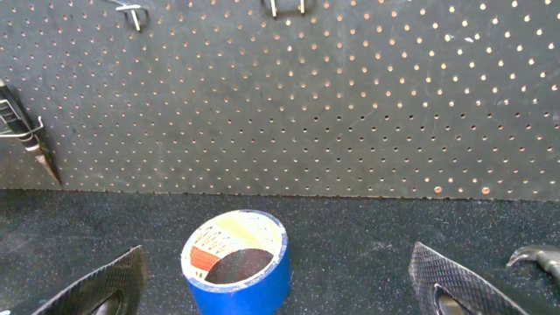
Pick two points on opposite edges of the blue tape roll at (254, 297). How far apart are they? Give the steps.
Real size ~ 8.6 cm
Edges: (182, 262), (288, 262)
Size in pixels = 288 - 182 = 106 px
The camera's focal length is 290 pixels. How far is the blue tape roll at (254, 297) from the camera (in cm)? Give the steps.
Distance from the camera = focal length * real size / size in pixels = 290 * 8.6 / 106 = 23.5 cm
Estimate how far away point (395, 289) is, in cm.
24.7
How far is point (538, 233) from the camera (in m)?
0.284
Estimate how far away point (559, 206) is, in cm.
31.4
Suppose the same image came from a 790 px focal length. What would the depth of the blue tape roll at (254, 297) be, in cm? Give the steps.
Distance from the camera = focal length * real size / size in pixels = 790 * 8.6 / 106 = 64.1 cm
